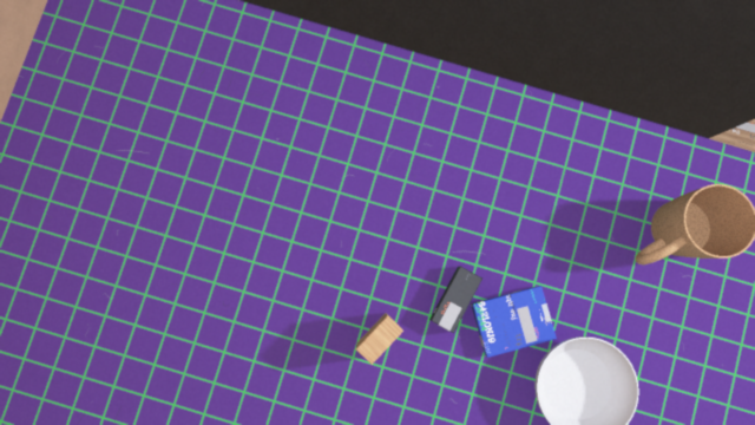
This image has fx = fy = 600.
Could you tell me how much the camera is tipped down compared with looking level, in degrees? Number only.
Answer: 83
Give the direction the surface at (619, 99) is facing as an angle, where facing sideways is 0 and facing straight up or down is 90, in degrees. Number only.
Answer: 0
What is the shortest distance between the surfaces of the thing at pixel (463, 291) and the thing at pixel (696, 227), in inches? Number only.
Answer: 6.1
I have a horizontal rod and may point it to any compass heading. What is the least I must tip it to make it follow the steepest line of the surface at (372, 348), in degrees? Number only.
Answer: 0
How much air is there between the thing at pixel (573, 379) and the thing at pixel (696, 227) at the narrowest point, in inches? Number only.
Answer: 3.4
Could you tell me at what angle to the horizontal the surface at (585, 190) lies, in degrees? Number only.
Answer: 0
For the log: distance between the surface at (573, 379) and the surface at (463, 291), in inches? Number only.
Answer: 5.9
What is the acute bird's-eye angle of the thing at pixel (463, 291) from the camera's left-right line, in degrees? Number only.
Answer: 61
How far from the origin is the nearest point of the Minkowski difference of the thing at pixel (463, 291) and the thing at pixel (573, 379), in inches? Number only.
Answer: 3.6
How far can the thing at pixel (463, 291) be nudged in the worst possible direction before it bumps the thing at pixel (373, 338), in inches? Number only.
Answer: 1.3
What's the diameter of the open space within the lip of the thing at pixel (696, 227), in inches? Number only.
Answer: 2.7
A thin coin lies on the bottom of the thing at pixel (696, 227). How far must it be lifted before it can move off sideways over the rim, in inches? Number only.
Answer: 2.8
